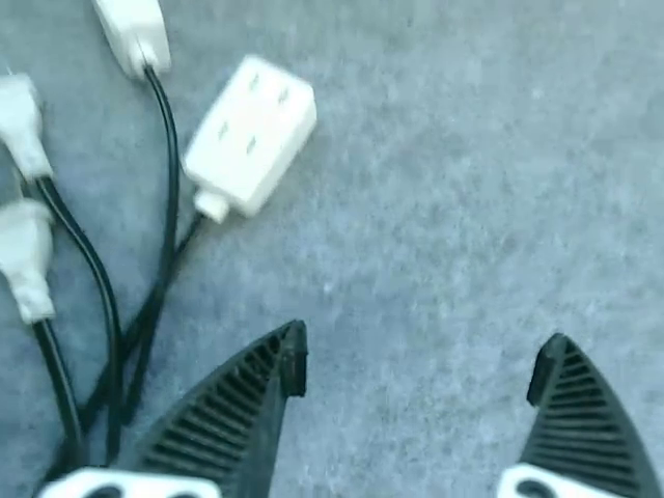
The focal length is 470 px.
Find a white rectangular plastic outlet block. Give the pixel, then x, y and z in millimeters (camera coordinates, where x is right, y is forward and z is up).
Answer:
(250, 136), at (-32, 161, 39)

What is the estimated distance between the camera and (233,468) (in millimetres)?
81

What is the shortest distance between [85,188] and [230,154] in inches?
2.39

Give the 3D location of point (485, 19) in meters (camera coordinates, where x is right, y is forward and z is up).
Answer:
(0.061, 0.200, 0.098)

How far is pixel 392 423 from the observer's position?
153 millimetres

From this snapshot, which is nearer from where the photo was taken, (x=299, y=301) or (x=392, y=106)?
(x=299, y=301)

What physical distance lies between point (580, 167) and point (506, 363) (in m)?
0.08

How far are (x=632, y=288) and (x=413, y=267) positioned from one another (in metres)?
0.08

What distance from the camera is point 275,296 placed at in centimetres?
16.4

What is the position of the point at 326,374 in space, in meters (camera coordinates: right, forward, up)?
(-0.005, 0.157, -0.042)

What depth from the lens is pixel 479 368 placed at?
0.16 m

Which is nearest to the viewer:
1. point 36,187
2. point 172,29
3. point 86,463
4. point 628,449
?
point 628,449

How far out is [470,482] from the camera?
5.85 inches

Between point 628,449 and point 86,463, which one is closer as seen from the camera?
point 628,449

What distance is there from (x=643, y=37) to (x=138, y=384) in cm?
24.0

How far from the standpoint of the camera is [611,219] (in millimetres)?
174

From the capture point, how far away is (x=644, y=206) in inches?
6.91

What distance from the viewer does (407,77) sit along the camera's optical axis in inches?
7.50
